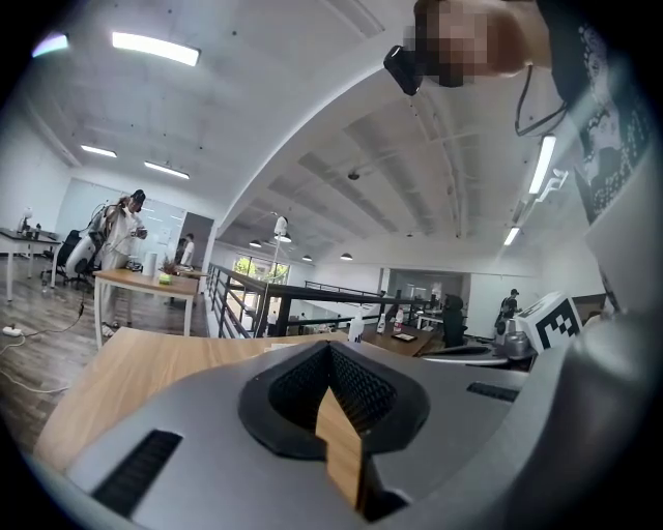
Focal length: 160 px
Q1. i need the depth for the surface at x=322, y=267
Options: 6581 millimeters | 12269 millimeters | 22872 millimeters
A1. 6581 millimeters

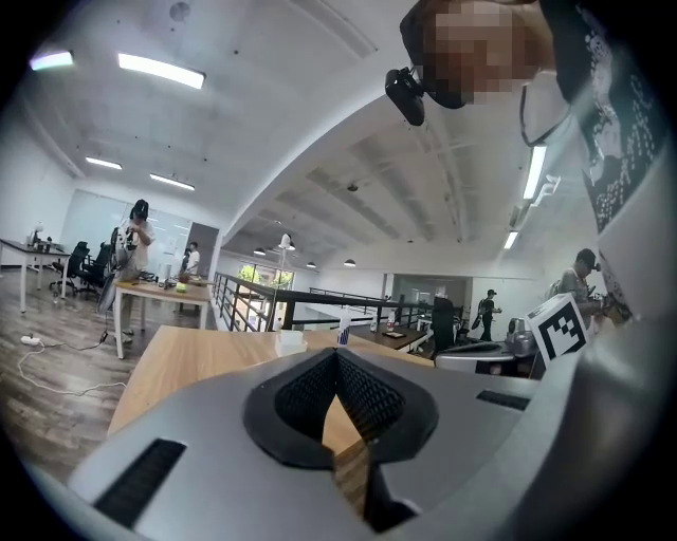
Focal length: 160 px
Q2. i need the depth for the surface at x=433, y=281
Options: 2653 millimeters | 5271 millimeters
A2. 5271 millimeters

